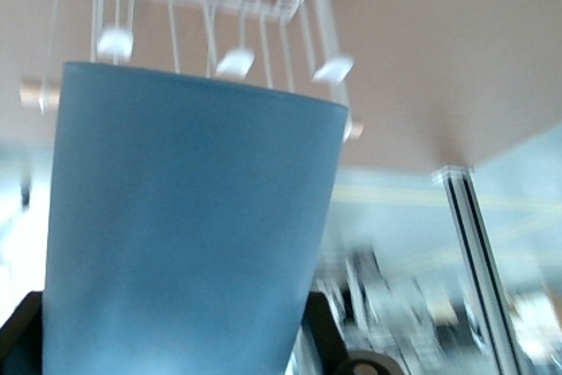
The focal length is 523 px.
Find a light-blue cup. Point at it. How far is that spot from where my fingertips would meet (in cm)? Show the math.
Where the fingertips would meet: at (176, 308), depth ≈ 16.4 cm
Light-blue cup: at (184, 241), depth ≈ 12.4 cm
Forward = object depth - fingertip depth = 12.4 - 16.4 = -4.0 cm
Right of the fingertips ≈ 0.5 cm
Down from the fingertips ≈ -3.2 cm
Straight-line distance = √(forward² + right² + down²) = √((-4.0)² + 0.5² + (-3.2)²) = 5.1 cm
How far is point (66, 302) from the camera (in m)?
0.135
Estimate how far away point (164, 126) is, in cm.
12.2
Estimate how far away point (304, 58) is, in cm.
60.6
